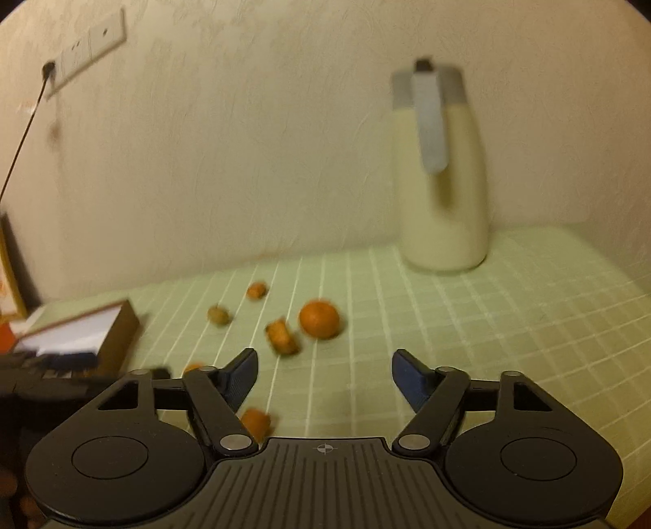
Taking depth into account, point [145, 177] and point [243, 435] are 55.1 centimetres apart.
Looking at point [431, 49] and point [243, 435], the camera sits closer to point [243, 435].
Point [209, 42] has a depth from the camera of 34.9 centimetres.
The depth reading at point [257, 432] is 21.0 centimetres.
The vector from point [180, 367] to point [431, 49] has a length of 56.2 centimetres.
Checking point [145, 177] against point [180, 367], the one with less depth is point [180, 367].
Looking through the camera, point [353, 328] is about 32.5 centimetres away.
